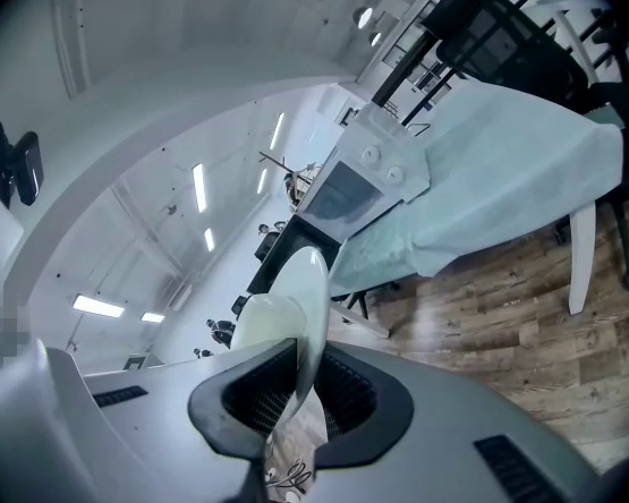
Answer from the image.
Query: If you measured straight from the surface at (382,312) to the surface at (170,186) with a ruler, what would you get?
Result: Around 161.6 inches.
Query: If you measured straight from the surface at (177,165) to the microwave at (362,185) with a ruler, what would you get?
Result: Around 148.3 inches.
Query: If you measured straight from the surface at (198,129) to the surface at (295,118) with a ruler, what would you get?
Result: Around 120.1 inches.
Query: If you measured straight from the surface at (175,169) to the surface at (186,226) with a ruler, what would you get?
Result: Around 64.7 inches.
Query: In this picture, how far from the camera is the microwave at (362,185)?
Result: Around 18.3 inches.
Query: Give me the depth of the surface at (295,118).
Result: Around 173.2 inches.
